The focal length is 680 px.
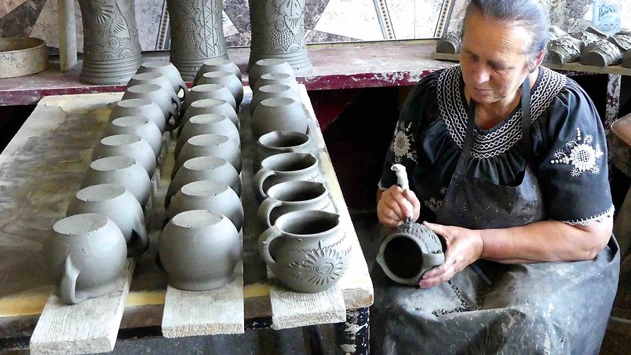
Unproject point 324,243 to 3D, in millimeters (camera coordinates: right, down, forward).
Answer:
(16, 116, 1205)

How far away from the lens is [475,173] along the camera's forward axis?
1767 millimetres

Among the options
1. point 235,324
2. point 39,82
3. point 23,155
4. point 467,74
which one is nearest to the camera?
point 235,324

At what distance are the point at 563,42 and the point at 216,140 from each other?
1.82 m

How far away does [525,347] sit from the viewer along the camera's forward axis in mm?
1515

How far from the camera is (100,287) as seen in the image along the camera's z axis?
4.03ft

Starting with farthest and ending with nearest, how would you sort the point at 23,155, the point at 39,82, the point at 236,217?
1. the point at 39,82
2. the point at 23,155
3. the point at 236,217

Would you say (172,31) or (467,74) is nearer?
(467,74)

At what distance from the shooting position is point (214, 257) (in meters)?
1.23

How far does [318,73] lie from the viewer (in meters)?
2.90

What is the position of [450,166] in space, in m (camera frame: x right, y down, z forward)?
(0.36, -0.03, 1.81)

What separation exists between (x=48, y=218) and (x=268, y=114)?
0.60 metres

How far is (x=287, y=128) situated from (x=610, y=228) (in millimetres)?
878

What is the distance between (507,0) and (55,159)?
1297 mm

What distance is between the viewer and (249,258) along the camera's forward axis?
4.55 feet

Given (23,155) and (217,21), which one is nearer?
(23,155)

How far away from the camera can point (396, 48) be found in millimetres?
3351

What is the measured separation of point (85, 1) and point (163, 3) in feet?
1.92

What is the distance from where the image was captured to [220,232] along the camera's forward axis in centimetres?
124

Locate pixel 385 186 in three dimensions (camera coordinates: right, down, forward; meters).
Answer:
(0.20, 0.03, 1.94)

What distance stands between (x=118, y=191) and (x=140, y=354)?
4.36 ft

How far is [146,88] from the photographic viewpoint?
2.08 metres

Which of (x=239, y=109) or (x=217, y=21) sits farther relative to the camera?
(x=217, y=21)
